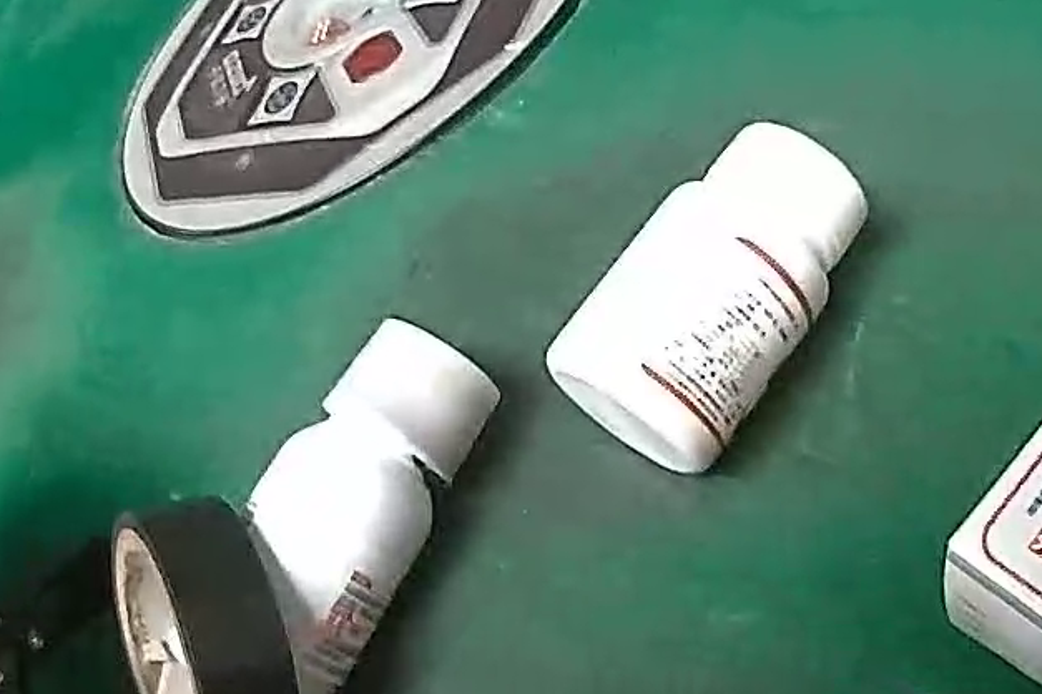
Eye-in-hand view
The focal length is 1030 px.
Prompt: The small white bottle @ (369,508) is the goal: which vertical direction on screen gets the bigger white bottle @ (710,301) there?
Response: Down

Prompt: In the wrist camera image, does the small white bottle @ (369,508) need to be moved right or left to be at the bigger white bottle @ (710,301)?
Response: Right

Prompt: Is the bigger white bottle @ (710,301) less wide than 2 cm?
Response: No

